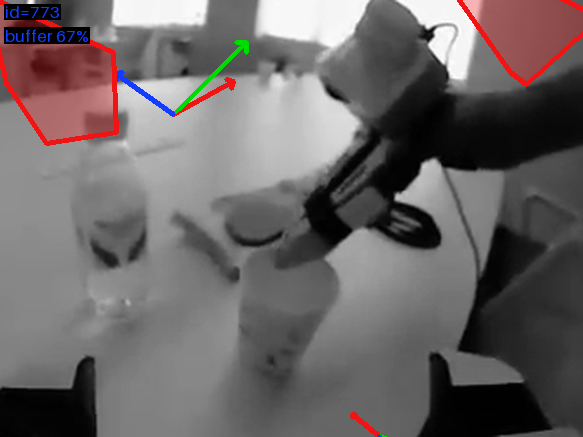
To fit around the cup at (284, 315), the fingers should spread 59 millimetres.
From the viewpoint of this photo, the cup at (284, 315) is 225 millimetres away.
